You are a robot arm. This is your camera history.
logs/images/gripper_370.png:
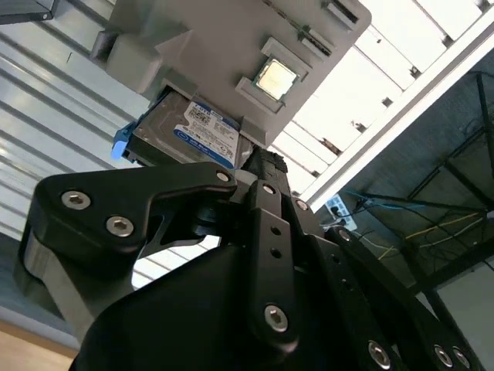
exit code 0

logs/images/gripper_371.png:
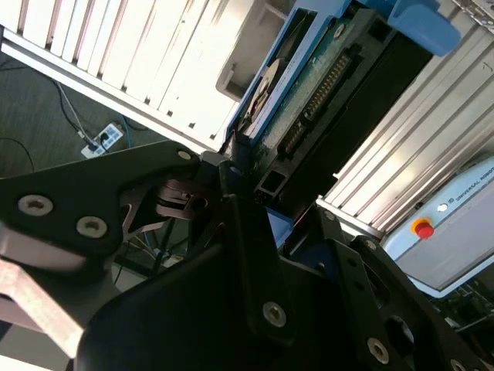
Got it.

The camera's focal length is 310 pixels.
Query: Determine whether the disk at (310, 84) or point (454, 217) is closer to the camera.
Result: The disk at (310, 84)
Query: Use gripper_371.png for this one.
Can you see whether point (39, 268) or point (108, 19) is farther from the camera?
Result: Point (108, 19)
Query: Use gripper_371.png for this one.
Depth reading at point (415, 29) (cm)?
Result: 8.7 cm
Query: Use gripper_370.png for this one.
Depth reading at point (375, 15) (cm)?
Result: 30.4 cm
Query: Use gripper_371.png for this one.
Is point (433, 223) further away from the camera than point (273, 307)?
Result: Yep
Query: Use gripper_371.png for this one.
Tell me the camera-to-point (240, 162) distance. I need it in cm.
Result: 13.5 cm
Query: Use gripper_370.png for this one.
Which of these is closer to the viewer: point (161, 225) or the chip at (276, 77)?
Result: Point (161, 225)
